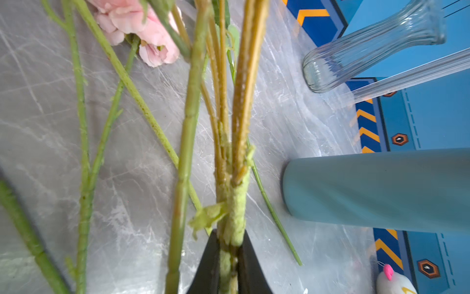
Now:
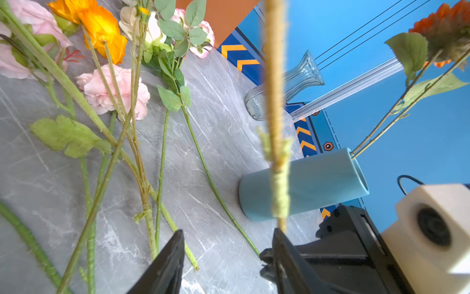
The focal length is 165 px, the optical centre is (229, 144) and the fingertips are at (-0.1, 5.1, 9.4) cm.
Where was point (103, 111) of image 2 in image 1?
[119, 38]
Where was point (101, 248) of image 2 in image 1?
[106, 225]
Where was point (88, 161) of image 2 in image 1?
[97, 108]
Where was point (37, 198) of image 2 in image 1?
[25, 147]
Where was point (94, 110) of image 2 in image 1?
[106, 35]
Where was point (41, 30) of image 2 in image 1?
out of view
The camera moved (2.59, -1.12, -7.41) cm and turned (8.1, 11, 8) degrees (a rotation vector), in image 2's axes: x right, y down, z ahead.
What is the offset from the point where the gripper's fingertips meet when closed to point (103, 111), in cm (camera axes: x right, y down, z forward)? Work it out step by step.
In image 1: (119, 38)
Lens distortion: small
Without the rotation = (119, 38) rotated by (-8.1, -11, -8) degrees = (63, 73)
Parallax in x = 63 - 103 = -40 px
Pixels from centre = 63 - 229 = -166 px
Depth = (focal length · move right - pixels from centre · move ahead) / parallax = (165 · 2.59 - (-166) · (-7.41)) / (-40) = (427.35 - 1230.06) / (-40) = -802.71 / (-40) = 20.1 cm
Right of the camera ≈ -15.3 cm
Down from the camera ≈ -3.8 cm
From the fingertips = (right, down, depth) - fingertips = (-15.3, -3.8, 20.1) - (-0.1, 5.1, 9.4) = (-15.2, -8.9, 10.7) cm
Between the fingers? no
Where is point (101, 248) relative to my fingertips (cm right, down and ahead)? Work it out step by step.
In image 1: (106, 225)
Lens distortion: small
Without the rotation = (106, 225) rotated by (-8.1, -11, -8) degrees = (49, 302)
Parallax in y = 302 - 248 = 54 px
Pixels from centre = 302 - 144 = 158 px
Depth = (focal length · move down - pixels from centre · move ahead) / parallax = (165 · (-1.12) - 158 · (-7.41)) / 54 = (-184.8 - (-1170.78)) / 54 = 985.98 / 54 = 18.3 cm
Right of the camera ≈ -14.2 cm
Down from the camera ≈ 10.9 cm
From the fingertips = (right, down, depth) - fingertips = (-14.2, 10.9, 18.3) - (-0.1, 5.1, 9.4) = (-14.1, 5.8, 8.9) cm
Between the fingers? no
